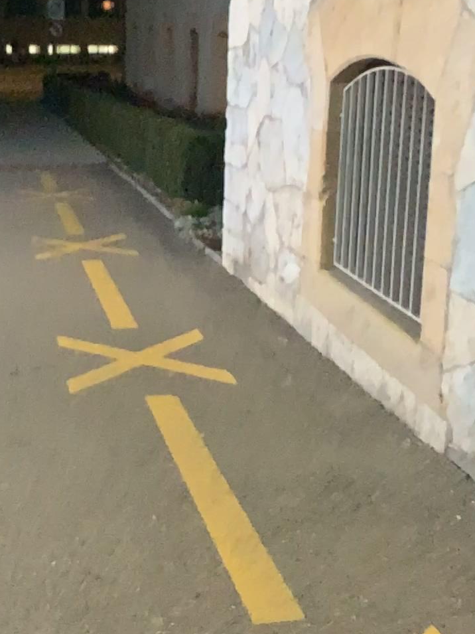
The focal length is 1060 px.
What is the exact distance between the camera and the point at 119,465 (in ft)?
13.5

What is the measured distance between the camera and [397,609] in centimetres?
309

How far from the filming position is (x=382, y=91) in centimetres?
478

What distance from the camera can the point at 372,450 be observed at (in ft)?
14.1

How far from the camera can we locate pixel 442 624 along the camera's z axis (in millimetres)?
3019

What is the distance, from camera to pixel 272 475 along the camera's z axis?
159 inches
